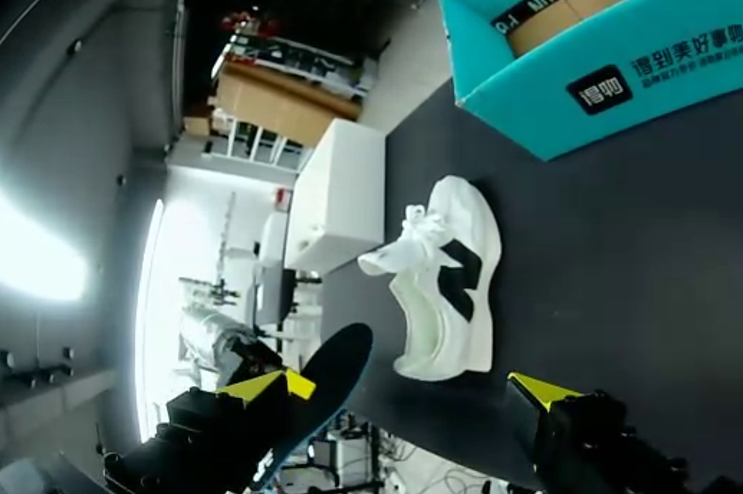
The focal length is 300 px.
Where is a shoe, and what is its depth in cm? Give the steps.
Pixel: (446, 254)
Edges: (414, 206), (470, 369)
Size in pixels = √((470 - 414)² + (369 - 206)²) = 172 px
Actual size ≈ 23.8 cm
Distance = focal length · actual size / size in pixels = 300 · 23.8 / 172 = 41.5 cm
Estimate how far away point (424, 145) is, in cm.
58.5
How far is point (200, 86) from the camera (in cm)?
355.0
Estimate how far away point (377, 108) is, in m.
2.821
